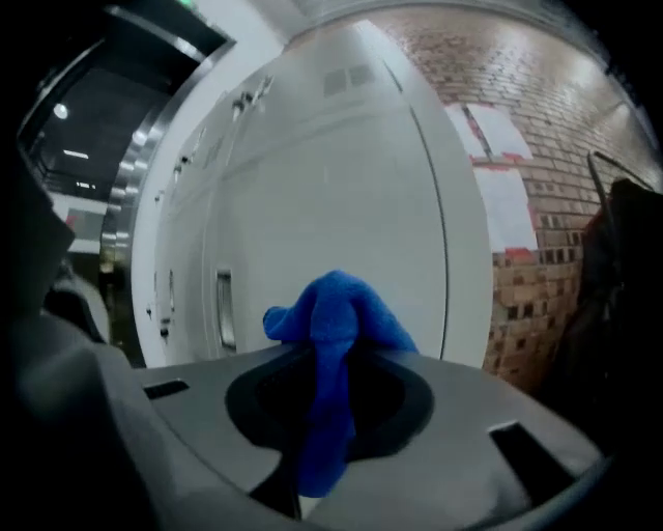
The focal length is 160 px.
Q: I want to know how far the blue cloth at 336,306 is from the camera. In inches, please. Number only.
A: 3.4
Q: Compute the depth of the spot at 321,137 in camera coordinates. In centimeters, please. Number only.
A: 12.8
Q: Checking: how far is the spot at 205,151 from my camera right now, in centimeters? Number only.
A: 26.0
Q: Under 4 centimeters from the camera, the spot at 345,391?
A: no
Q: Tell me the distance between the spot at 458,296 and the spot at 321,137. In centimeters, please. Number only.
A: 17.4
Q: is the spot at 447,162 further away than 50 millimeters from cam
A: yes
